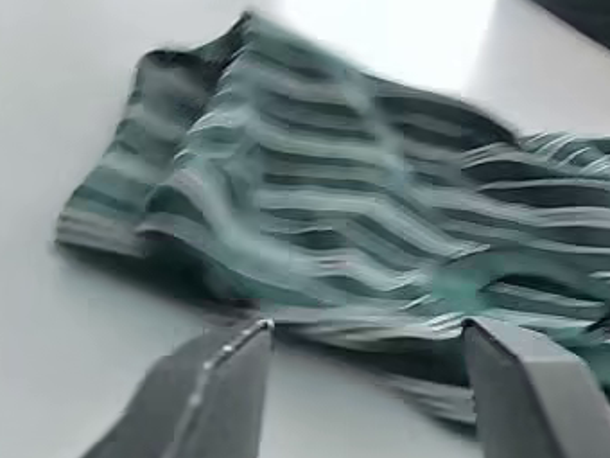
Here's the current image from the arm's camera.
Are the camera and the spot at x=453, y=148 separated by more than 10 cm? yes
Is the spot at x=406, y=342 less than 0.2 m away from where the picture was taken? yes
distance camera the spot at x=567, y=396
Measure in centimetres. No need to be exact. Depth: 6 cm.
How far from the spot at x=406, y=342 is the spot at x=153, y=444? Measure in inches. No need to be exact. Best guess: 5 in.
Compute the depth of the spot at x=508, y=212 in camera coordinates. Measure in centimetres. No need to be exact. Roughly 26 cm.
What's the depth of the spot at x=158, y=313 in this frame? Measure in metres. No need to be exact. The camera is 0.16 m from the spot at x=158, y=313.
